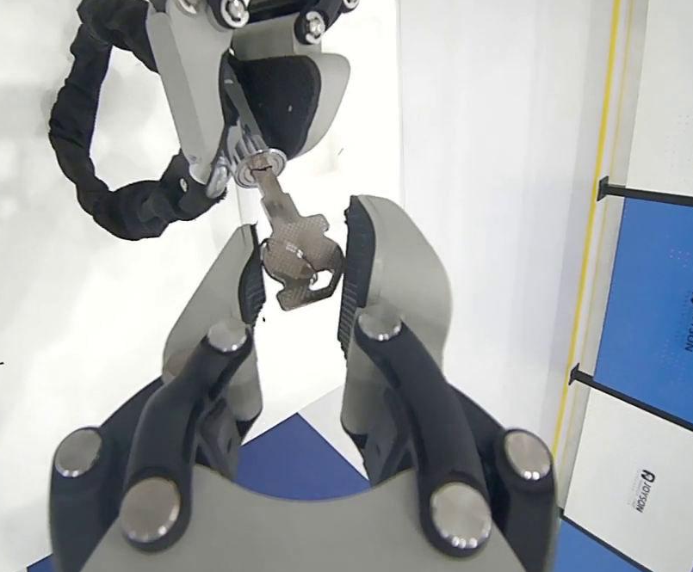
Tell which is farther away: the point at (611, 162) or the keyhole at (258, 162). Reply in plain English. Between the keyhole at (258, 162) and the point at (611, 162), the one that lies farther from the camera is the point at (611, 162).
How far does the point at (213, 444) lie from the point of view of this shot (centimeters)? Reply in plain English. Looking through the camera, the point at (213, 444) is about 7.7 centimeters away.
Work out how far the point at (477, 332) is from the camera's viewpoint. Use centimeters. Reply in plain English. The depth of the point at (477, 332) is 214.6 centimeters.
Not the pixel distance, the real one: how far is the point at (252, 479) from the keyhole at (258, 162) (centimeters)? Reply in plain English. The distance from the point at (252, 479) to the keyhole at (258, 162) is 55.0 centimeters.
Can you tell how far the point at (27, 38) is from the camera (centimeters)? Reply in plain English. The point at (27, 38) lies at roughly 26.3 centimeters from the camera.
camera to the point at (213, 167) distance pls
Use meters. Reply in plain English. The camera sees the point at (213, 167) at a depth of 0.131 meters.
